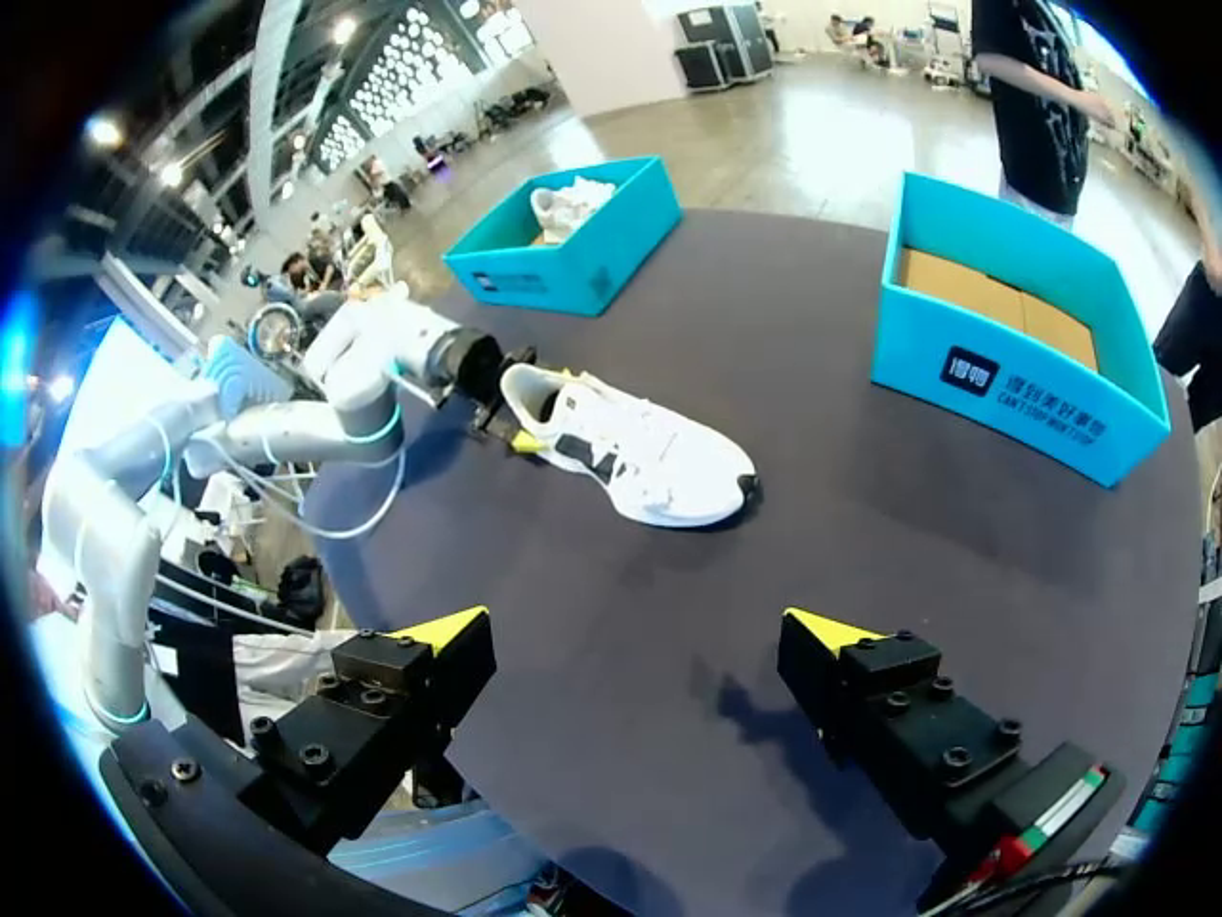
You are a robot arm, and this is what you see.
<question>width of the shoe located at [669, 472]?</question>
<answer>Probably around 3.9 inches.</answer>
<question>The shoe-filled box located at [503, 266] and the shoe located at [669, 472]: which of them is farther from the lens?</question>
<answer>The shoe-filled box is more distant.</answer>
